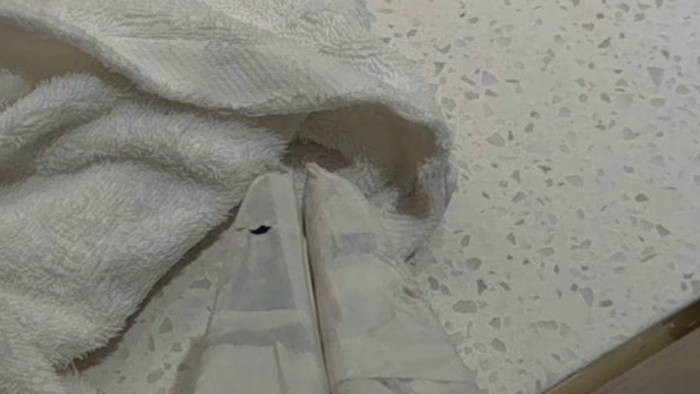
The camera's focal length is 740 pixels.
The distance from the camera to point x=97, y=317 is 17.1 centimeters.
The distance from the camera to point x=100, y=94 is 17.8 centimeters.
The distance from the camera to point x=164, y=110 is 18.2 centimeters.
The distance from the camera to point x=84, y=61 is 17.6 centimeters.
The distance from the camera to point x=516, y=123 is 22.7 centimeters.
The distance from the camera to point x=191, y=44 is 18.3 centimeters.
